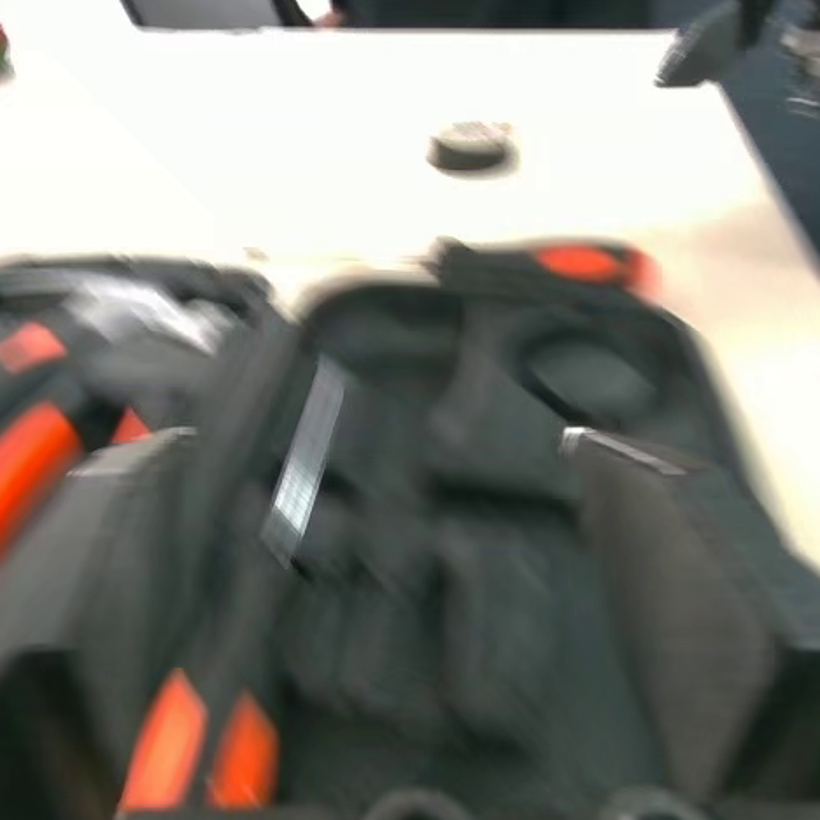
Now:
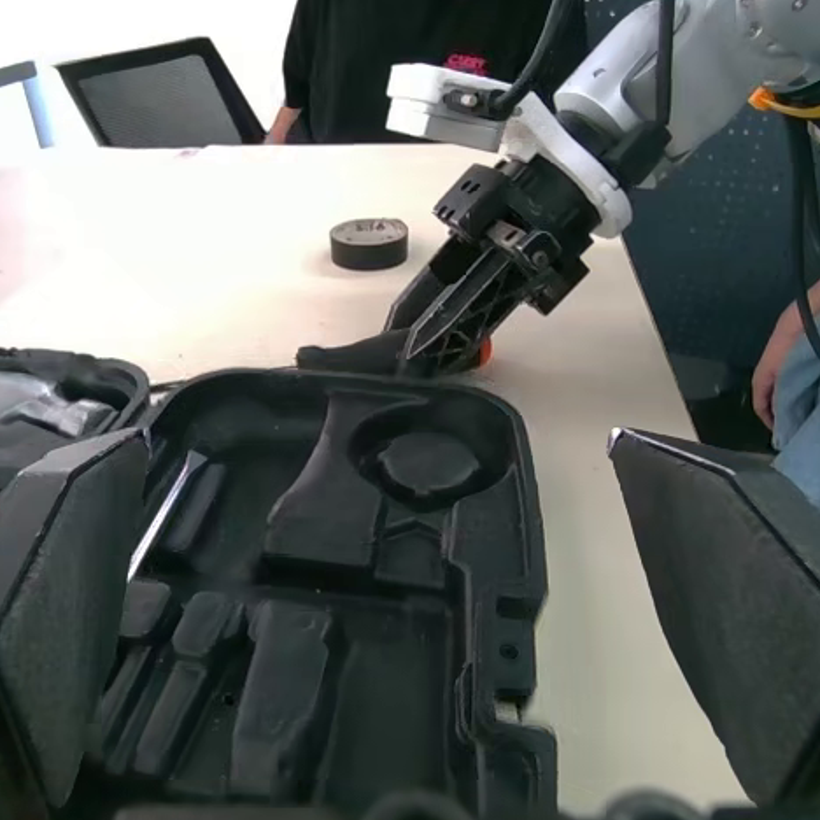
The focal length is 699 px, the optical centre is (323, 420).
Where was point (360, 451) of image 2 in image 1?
[515, 366]
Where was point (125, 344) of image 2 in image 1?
[216, 244]
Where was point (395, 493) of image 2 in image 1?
[559, 409]
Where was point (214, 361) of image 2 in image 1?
[318, 264]
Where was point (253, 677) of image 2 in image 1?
[452, 605]
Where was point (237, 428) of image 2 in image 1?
[369, 337]
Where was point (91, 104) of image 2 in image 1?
out of view
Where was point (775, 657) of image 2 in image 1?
on the gripper
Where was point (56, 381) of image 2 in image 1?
[167, 284]
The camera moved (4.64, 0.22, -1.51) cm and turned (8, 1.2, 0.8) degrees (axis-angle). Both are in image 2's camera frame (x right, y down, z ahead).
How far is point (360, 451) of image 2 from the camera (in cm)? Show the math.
In image 1: (515, 366)
Lens distortion: small
With the camera's turn undone = (515, 366) rotated by (-8, -1.2, -0.8) degrees = (499, 461)
Parallax in x = 499 − 360 = 139 px
Pixels from centre = 499 − 323 = 176 px
Depth = (focal length × move right − pixels from centre × move ahead) ÷ parallax = (699 × 4.64 − 176 × (-1.51)) ÷ 139 = (3243.36 − (-265.76)) ÷ 139 = 3509.12 ÷ 139 = 25.2 cm
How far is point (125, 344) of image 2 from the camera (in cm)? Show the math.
In image 1: (216, 244)
Lens distortion: small
With the camera's turn undone = (216, 244) rotated by (-8, -1.2, -0.8) degrees = (202, 346)
Parallax in x = 202 − 125 = 77 px
Pixels from centre = 202 − 323 = -121 px
Depth = (focal length × move right − pixels from centre × move ahead) ÷ parallax = (699 × 4.64 − (-121) × (-1.51)) ÷ 77 = (3243.36 − 182.71) ÷ 77 = 3060.65 ÷ 77 = 39.7 cm
